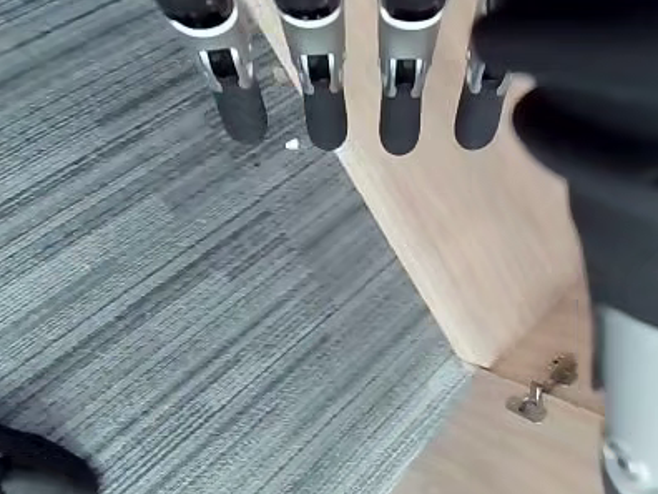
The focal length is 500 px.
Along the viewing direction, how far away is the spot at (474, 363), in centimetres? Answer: Roughly 72.1 centimetres.
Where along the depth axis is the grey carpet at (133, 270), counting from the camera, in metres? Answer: Roughly 0.574 metres.
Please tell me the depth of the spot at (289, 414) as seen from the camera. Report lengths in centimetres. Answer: Roughly 65.3 centimetres.
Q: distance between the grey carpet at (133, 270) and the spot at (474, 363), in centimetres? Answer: Roughly 47.2 centimetres.
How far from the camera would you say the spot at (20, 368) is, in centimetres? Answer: Roughly 54.1 centimetres.
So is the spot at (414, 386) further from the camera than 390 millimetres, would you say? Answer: Yes.
